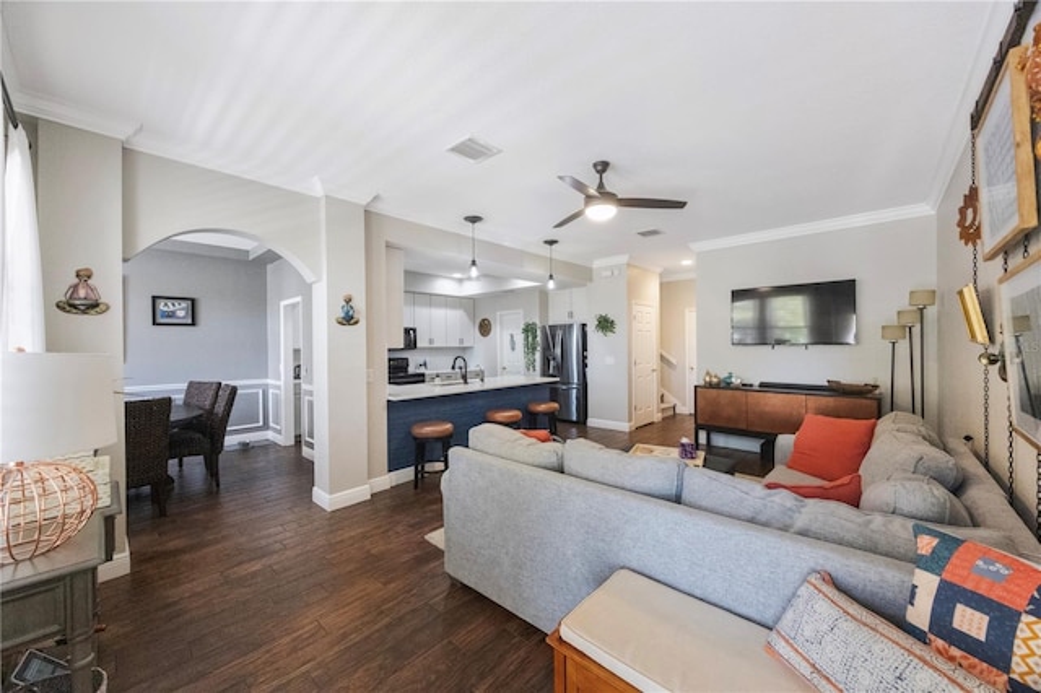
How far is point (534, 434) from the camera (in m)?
2.71
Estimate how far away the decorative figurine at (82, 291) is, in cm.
241.2
